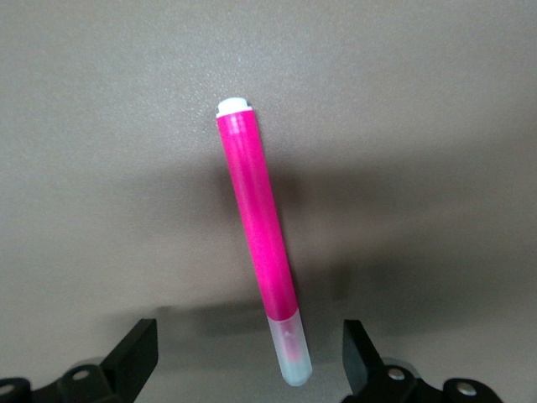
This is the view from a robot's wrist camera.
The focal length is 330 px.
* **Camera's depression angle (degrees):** 77°
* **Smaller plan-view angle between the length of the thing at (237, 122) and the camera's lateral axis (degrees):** 77°
